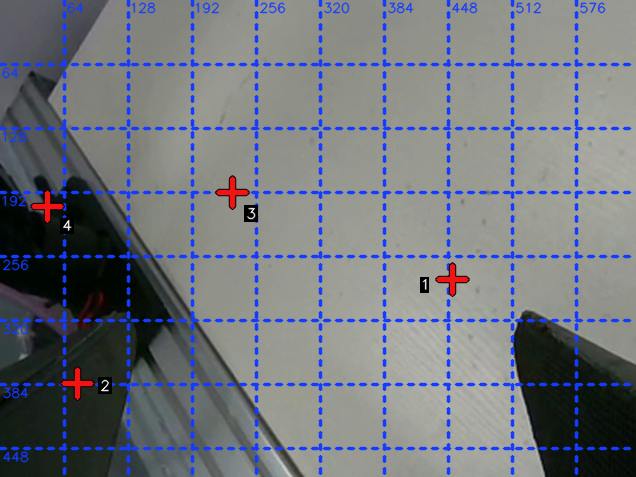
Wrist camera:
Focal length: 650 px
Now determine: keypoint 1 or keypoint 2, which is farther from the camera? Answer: keypoint 1
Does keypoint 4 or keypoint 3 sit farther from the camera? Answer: keypoint 4
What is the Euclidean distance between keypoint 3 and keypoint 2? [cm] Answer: 36.0cm
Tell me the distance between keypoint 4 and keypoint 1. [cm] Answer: 41.8cm
